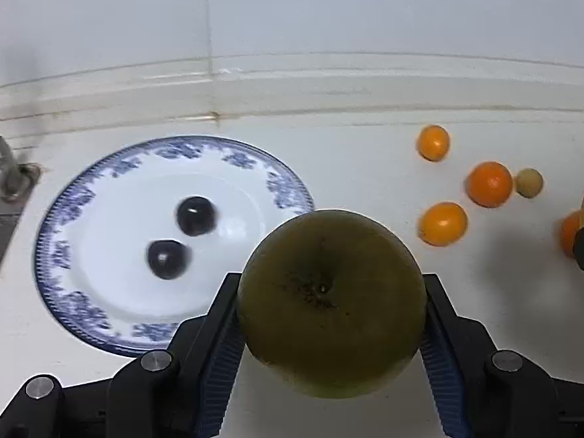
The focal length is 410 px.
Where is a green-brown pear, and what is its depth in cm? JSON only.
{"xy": [333, 303], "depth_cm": 8.6}
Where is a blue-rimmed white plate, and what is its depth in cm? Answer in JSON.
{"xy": [82, 186], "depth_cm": 30.9}
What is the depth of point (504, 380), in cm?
6.6
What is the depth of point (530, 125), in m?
0.46
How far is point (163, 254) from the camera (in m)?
0.25
